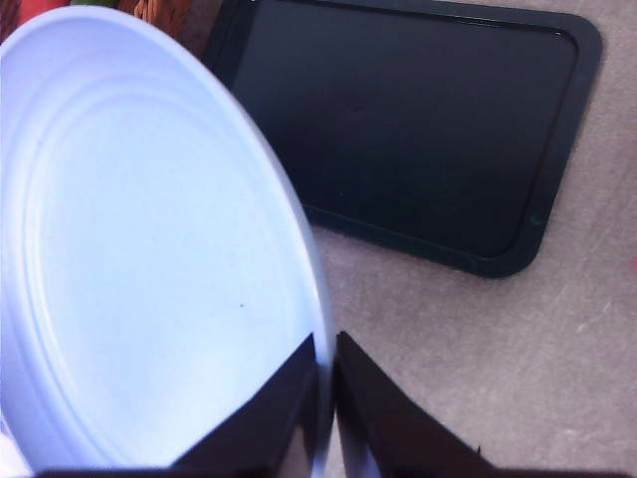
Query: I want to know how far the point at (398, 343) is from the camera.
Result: 274 mm
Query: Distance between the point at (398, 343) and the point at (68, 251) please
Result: 184 mm
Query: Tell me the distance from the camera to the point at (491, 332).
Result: 258 mm
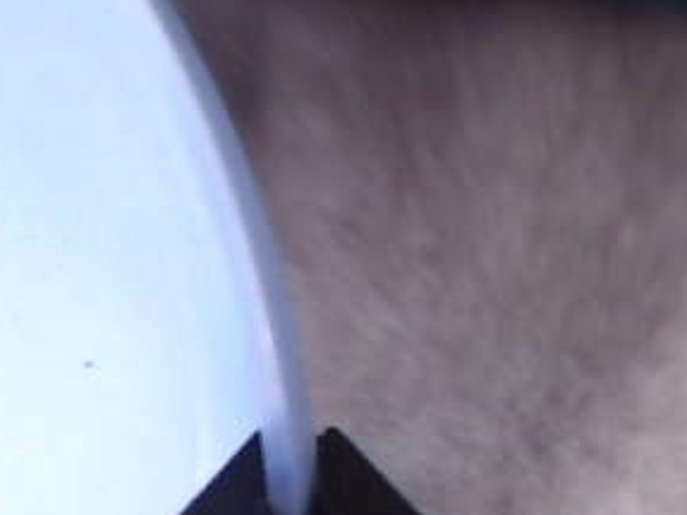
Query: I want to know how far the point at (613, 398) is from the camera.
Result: 177 mm
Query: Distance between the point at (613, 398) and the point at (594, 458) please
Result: 11 mm
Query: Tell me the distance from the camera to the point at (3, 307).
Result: 151 mm
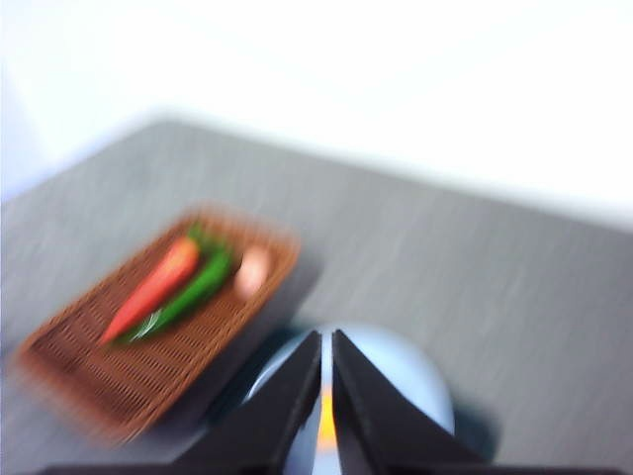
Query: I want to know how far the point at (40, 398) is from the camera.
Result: 495 mm
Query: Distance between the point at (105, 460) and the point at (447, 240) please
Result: 491 mm
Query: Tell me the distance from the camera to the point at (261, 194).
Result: 760 mm
